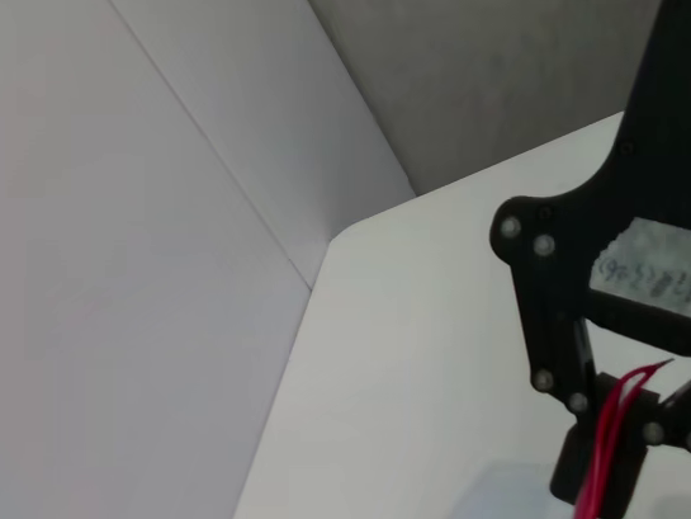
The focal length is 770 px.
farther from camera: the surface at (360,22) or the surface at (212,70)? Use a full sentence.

Checking the surface at (360,22) against the surface at (212,70), the farther from the camera turns out to be the surface at (360,22).

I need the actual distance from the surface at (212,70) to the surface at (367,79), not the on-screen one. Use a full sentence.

The real-world distance between the surface at (212,70) and the surface at (367,79) is approximately 6.3 inches.

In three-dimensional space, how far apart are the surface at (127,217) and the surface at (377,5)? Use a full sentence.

The real-world distance between the surface at (127,217) and the surface at (377,5) is approximately 9.7 inches.

